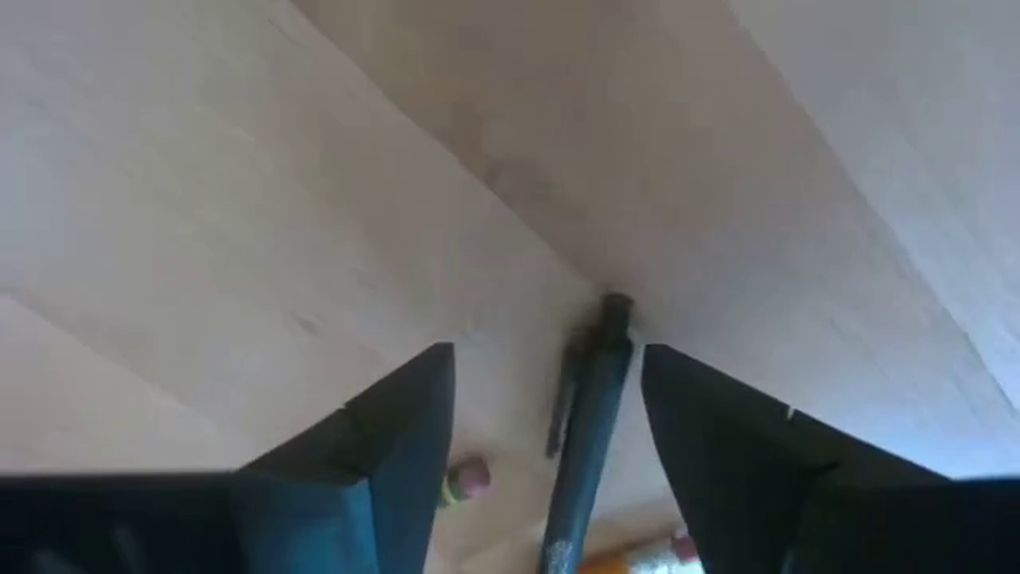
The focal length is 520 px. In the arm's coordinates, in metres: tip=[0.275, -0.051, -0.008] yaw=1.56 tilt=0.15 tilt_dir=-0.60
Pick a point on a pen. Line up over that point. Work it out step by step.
Pen: pixel (588, 431)
Spot straight below the gripper: (558, 366)
Error right in the picture ≈ 0.007 m
Error up in the picture ≈ -0.012 m
Picture right, in the arm's axes = (cos(yaw), sin(yaw)) = (cos(1.56), sin(1.56)) = (0.011, 1.000)
Picture up, in the arm's axes = (-sin(yaw), cos(yaw)) = (-1.000, 0.011)
Move = error right * picture right + error up * picture up = 0.007 * (0.011, 1.000) + (-0.012) * (-1.000, 0.011) = (0.012, 0.007) m
New position = tip + move = (0.275, -0.051) + (0.012, 0.007) = (0.287, -0.044) m
Length of the move = sqrt(0.012^2 + 0.007^2) = 0.014 m
Already lined up (within 0.02 m)? 0.014 < 0.02, so yes
